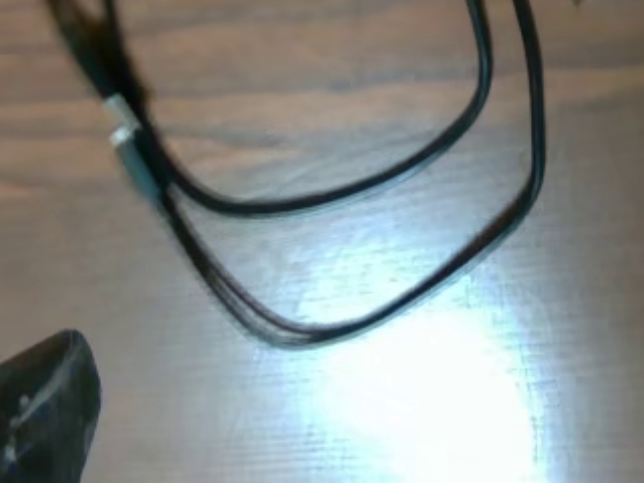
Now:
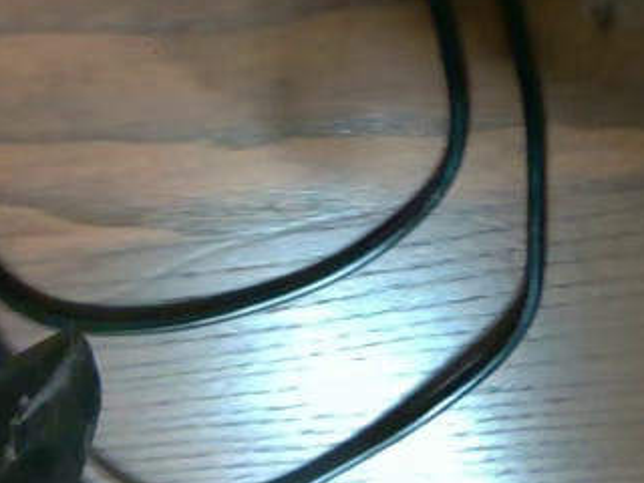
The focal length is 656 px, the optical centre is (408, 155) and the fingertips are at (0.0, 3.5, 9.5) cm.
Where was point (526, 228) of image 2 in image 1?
[531, 137]
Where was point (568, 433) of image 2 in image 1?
[565, 275]
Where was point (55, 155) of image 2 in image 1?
[223, 104]
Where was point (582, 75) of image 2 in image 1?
[564, 35]
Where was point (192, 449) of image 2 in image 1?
[316, 295]
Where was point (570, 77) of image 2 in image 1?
[557, 37]
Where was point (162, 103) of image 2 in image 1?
[292, 66]
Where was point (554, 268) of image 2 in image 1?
[551, 164]
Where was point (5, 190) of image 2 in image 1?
[190, 128]
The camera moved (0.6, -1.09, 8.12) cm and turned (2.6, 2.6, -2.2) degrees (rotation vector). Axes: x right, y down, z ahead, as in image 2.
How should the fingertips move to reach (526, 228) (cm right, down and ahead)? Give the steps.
In image 1: (531, 137)
Lens distortion: small
Without the rotation = (531, 137) rotated by (-2.6, -2.6, 2.2) degrees = (500, 171)
Parallax in y = 171 - 228 = -57 px
Pixels from centre = 171 - 155 = 16 px
Depth = (focal length * move down - pixels from centre * move ahead) / parallax = (656 * (-1.09) - 16 * 8.12) / (-57) = (-715.04 - 129.92) / (-57) = -844.96 / (-57) = 14.8 cm
Right of the camera = (x - centre x) * depth / focal length = (526 - 408) * 14.8 / 656 = 2.7 cm
Down from the camera = (y - centre y) * depth / focal length = (228 - 155) * 14.8 / 656 = 1.6 cm
Offset = (right, down, depth) - fingertips = (2.7, 1.6, 14.8) - (0.0, 3.5, 9.5) = (2.7, -1.9, 5.3) cm
Between the fingers? no
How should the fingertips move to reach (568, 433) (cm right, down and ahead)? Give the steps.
In image 1: (565, 275)
Lens distortion: small
Without the rotation = (565, 275) rotated by (-2.6, -2.6, 2.2) degrees = (530, 310)
Parallax in y = 310 - 433 = -123 px
Pixels from centre = 310 - 155 = 155 px
Depth = (focal length * move down - pixels from centre * move ahead) / parallax = (656 * (-1.09) - 155 * 8.12) / (-123) = (-715.04 - 1258.6) / (-123) = -1973.64 / (-123) = 16.0 cm
Right of the camera = (x - centre x) * depth / focal length = (568 - 408) * 16.0 / 656 = 3.9 cm
Down from the camera = (y - centre y) * depth / focal length = (433 - 155) * 16.0 / 656 = 6.8 cm
Offset = (right, down, depth) - fingertips = (3.9, 6.8, 16.0) - (0.0, 3.5, 9.5) = (3.9, 3.3, 6.5) cm
Between the fingers? no
